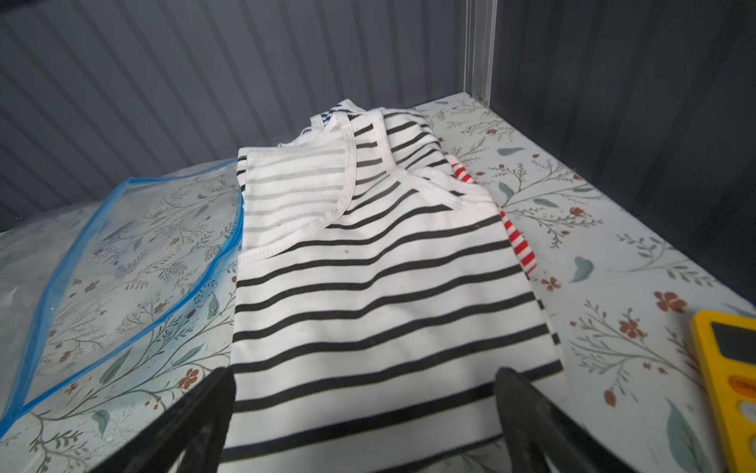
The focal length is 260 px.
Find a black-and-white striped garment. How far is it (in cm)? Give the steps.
Position in the image: (387, 306)
Edge pixels: (237, 290), (531, 290)
Span in pixels = 531 − 237 = 294 px
True span ≈ 18.9 cm
Distance = focal length × true span ÷ span in pixels = 260 × 18.9 ÷ 294 = 16.7 cm
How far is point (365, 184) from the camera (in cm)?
24.1
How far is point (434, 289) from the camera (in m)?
0.16
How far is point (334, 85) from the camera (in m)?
0.50
